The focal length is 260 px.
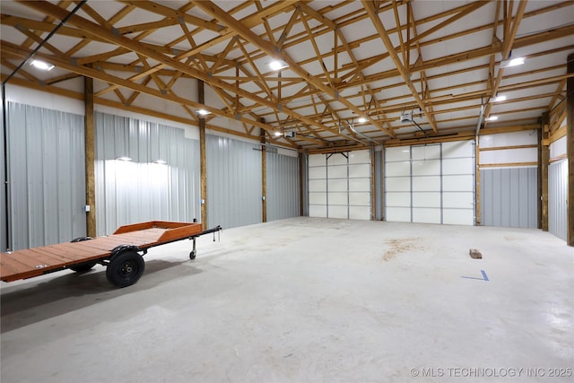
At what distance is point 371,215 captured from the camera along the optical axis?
1591 cm

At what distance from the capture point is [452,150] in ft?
44.7

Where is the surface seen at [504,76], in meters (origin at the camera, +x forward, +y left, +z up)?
(8.58, -7.24, 3.82)

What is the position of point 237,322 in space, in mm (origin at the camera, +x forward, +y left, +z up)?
(3504, 677, -1781)

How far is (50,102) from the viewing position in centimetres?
718

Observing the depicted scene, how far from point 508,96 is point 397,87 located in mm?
4316

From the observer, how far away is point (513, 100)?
10.2 metres

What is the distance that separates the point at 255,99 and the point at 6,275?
265 inches

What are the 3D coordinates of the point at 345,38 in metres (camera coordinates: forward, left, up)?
(7.83, -1.79, 4.66)

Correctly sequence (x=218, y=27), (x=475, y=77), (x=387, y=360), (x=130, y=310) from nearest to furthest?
(x=387, y=360) → (x=130, y=310) → (x=218, y=27) → (x=475, y=77)

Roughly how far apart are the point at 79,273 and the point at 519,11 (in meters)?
9.61

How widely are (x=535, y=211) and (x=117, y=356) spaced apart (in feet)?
52.5

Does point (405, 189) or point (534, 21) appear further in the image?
point (405, 189)

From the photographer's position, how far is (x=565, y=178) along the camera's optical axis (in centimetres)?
867

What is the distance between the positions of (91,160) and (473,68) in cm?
1222

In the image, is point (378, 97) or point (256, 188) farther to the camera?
point (256, 188)

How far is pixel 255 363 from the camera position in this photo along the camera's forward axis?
2.67 metres

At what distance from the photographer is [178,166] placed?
407 inches

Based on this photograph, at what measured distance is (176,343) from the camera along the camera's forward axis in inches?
120

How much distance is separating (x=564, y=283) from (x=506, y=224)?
30.5ft

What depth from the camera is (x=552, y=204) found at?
10.3 metres

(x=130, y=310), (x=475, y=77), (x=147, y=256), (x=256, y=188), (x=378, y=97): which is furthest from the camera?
(x=256, y=188)

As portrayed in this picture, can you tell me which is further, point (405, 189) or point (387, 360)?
point (405, 189)
